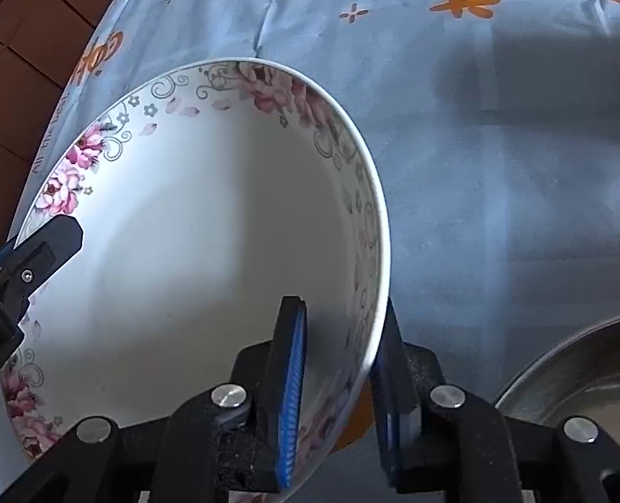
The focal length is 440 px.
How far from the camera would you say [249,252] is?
157mm

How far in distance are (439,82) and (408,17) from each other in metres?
0.06

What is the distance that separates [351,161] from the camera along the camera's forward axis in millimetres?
122

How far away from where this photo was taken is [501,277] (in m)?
0.19

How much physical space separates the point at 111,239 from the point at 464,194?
168mm

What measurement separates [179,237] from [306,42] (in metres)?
0.19

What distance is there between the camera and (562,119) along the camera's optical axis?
0.636 feet

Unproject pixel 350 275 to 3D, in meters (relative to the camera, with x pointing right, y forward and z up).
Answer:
(0.012, 0.128, -0.007)

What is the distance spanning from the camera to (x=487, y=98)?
0.710 feet

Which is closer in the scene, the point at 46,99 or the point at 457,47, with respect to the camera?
the point at 457,47

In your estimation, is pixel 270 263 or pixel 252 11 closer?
pixel 270 263

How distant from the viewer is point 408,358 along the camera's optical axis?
0.09m

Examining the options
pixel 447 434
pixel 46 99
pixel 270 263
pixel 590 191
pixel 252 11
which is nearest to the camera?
pixel 447 434

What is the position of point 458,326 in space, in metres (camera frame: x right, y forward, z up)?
(0.066, 0.190, -0.035)

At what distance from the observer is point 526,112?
0.20 meters

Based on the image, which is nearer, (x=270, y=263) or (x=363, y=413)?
(x=270, y=263)

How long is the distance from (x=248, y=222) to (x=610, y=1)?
0.26 meters

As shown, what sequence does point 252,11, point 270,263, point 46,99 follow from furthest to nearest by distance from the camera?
point 46,99, point 252,11, point 270,263

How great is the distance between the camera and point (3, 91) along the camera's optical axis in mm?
1522

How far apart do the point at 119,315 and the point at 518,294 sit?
0.17m

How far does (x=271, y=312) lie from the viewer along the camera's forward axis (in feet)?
0.49

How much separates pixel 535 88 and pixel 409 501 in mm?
217

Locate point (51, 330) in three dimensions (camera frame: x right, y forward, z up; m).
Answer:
(-0.116, 0.173, -0.039)
